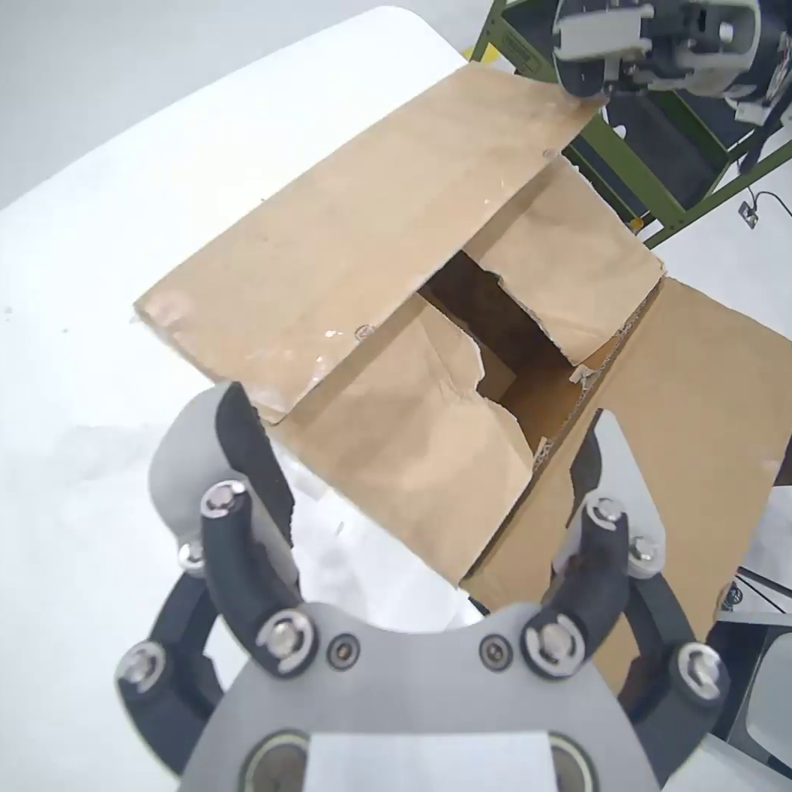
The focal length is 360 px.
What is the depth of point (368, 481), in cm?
19.8
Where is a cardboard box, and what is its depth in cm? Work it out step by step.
Position in the image: (431, 314)
Opposite edges: (315, 165), (743, 551)
Size in pixels = √((743 − 315)² + (551 − 165)²) = 576 px
Actual size ≈ 36.1 cm
Depth = focal length × actual size / size in pixels = 360 × 36.1 / 576 = 22.6 cm
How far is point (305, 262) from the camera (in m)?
0.199
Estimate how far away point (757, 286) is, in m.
1.563
